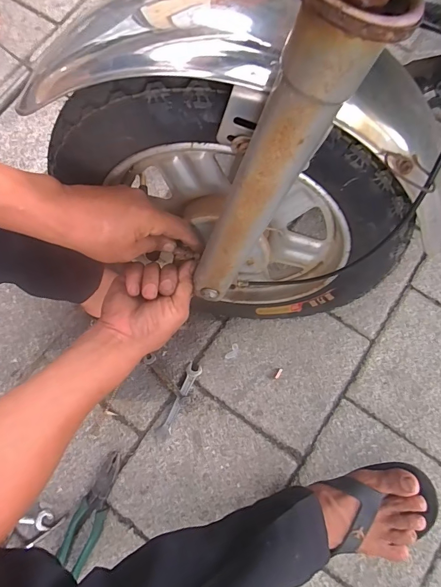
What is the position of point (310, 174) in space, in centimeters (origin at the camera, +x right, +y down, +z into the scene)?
(8.3, -11.0, 33.4)

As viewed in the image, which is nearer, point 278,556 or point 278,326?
point 278,556

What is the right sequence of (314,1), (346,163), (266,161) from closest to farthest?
(314,1), (266,161), (346,163)

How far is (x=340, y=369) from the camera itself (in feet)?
2.174

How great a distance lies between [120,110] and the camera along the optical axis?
0.312m

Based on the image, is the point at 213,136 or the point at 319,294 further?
the point at 319,294

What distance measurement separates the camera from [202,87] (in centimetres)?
28.3

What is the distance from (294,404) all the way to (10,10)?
3.705ft

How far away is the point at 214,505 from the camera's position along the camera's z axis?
0.617 metres

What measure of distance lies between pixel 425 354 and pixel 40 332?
2.368ft

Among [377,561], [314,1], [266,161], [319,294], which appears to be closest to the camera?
[314,1]

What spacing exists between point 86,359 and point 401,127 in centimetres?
36.2

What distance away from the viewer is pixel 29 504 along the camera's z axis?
0.310m

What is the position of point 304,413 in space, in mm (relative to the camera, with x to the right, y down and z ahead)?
(151, 214, 648)

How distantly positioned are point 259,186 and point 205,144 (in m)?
0.091

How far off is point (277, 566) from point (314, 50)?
42.9 centimetres

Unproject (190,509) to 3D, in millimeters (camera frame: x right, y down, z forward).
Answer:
(-50, 367, 617)

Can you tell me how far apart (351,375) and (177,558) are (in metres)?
0.437

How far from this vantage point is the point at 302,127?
8.83 inches

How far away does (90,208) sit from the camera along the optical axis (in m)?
0.351

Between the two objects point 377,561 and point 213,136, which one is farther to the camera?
point 377,561

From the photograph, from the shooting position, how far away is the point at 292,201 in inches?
16.16

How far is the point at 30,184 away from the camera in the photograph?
1.071 feet
